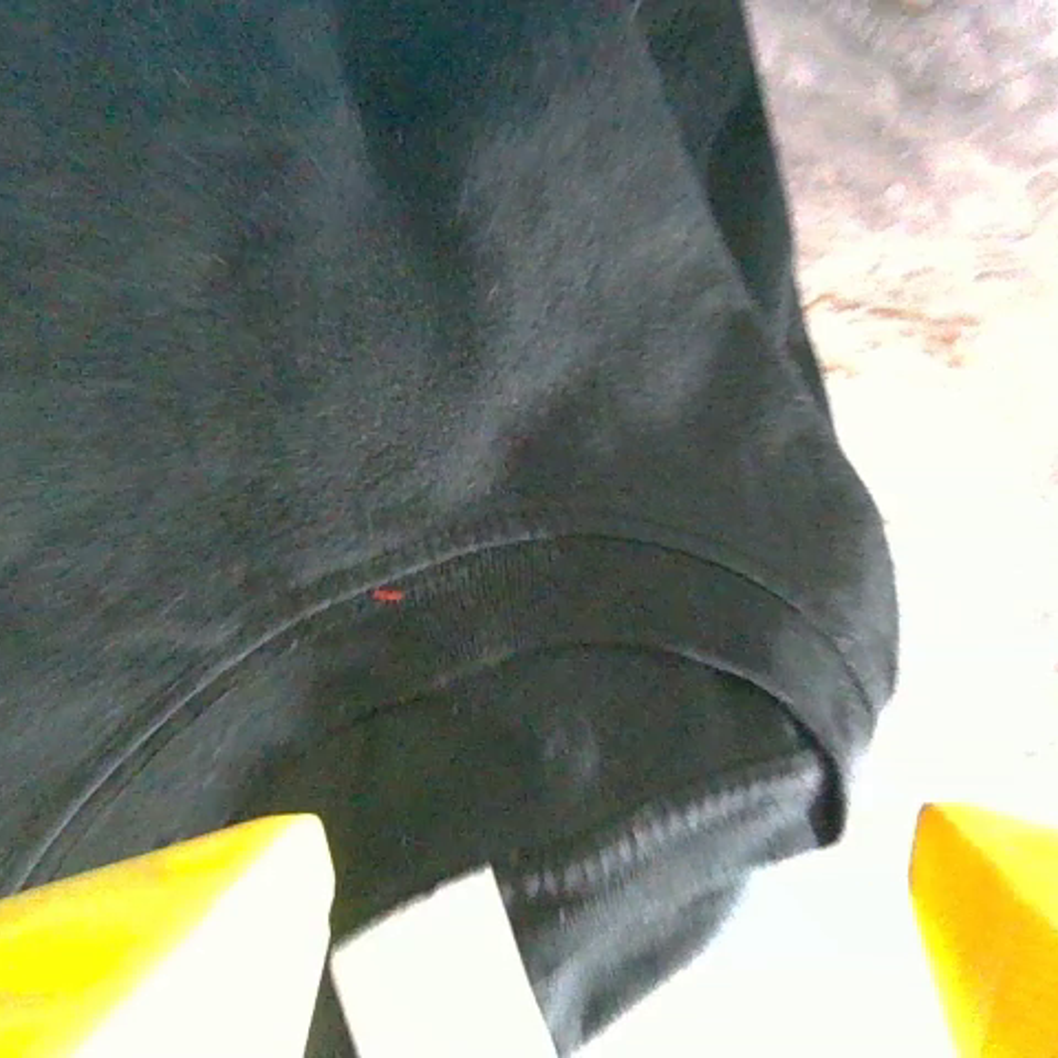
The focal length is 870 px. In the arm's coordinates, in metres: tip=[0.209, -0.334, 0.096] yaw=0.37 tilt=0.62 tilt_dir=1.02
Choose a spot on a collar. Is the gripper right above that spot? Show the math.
Collar: at (547, 596)
Going straight down, the gripper lands at: (440, 715)
Gap right in the image ~ 0.019 m
Gap up in the image ~ 0.018 m
Image right, in the arm's axes = (cos(yaw), sin(yaw)) = (cos(0.37), sin(0.37)) = (0.932, 0.362)
Image up, in the arm's axes = (-sin(yaw), cos(yaw)) = (-0.362, 0.932)
Move = gap right * image right + gap up * image up = 0.019 * (0.932, 0.362) + 0.018 * (-0.362, 0.932) = (0.011, 0.024) m
Goal = tip + move = (0.209, -0.334) + (0.011, 0.024) = (0.220, -0.310) m
Length of the move = sqrt(0.011**2 + 0.024**2) = 0.026 m
Lined up (within 0.02 m)? 0.026 >= 0.02, so no
